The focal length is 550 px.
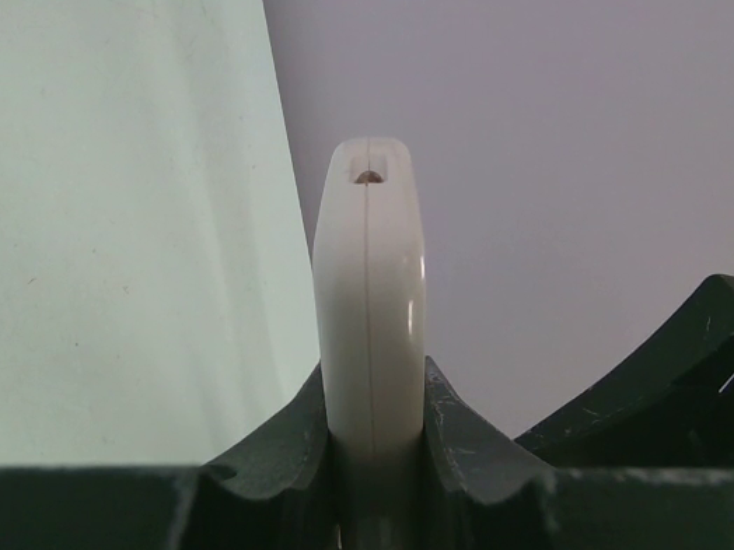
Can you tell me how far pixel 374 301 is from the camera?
8.0 cm

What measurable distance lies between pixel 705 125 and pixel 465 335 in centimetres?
39.4

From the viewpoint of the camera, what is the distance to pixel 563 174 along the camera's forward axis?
68.8 centimetres

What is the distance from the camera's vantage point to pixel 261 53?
2.062 feet

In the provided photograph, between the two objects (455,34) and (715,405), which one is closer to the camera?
(715,405)

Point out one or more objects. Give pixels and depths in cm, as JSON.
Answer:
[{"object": "remote control", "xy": [370, 290], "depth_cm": 8.0}]

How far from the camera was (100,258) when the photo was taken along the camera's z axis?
1.034ft

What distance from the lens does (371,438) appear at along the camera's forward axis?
0.09 meters

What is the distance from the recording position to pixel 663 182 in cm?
66.3

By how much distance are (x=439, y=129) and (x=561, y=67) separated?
0.547ft

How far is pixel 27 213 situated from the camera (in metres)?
0.27

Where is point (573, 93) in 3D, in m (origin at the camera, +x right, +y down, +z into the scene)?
(0.257, -0.226, 0.670)

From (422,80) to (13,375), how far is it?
1.943 feet

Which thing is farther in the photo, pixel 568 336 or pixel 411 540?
pixel 568 336

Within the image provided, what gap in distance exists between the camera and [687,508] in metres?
0.03

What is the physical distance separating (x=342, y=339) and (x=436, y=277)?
0.67 m

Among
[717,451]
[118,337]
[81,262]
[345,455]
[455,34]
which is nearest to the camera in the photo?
[345,455]

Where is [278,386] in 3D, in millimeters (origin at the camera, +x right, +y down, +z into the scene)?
(-88, 111, 545)
